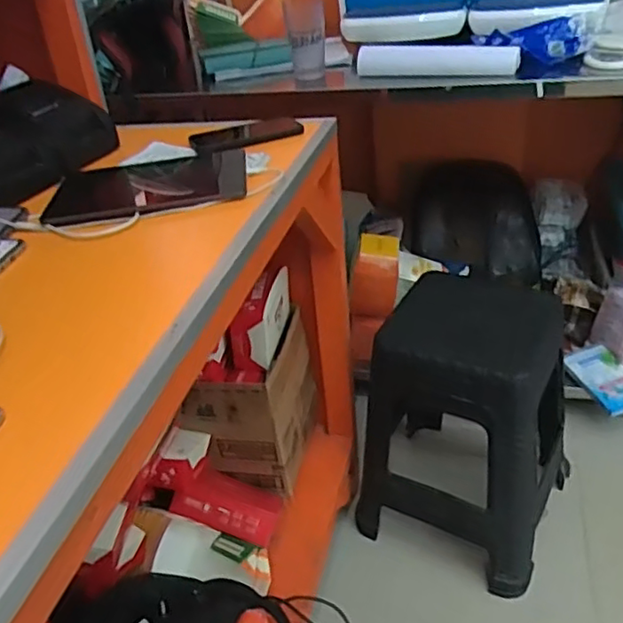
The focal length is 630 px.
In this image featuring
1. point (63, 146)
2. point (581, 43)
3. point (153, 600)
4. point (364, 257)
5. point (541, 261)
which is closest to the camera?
point (153, 600)

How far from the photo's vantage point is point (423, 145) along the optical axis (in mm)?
1951

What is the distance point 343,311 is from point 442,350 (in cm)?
20.4

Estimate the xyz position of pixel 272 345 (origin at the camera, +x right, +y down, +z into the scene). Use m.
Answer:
(-0.066, 0.058, 1.078)

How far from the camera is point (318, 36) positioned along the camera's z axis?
4.140ft

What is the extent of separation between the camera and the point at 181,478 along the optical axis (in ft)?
3.332

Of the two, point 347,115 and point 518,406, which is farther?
point 347,115

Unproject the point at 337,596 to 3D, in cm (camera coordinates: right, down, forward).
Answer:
(5.2, 56.6, 125.5)

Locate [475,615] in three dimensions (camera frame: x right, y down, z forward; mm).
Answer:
(302, 561, 1168)

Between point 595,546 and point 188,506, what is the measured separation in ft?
2.675

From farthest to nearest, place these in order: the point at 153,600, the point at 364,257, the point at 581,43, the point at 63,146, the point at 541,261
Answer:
the point at 541,261 > the point at 364,257 > the point at 581,43 > the point at 63,146 > the point at 153,600

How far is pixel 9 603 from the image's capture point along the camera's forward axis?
358 millimetres

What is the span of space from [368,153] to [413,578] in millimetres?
1236

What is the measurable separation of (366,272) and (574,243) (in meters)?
0.726

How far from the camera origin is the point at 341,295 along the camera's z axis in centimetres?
117.5

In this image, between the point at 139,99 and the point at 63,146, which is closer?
the point at 63,146

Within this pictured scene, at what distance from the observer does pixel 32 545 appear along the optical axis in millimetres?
377

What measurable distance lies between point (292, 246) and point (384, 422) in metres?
0.375

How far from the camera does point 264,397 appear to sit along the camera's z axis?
1.028 m

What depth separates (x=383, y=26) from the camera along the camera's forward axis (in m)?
1.422

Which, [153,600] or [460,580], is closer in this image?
[153,600]

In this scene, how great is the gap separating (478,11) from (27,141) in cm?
96.9

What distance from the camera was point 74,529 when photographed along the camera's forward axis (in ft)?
1.351
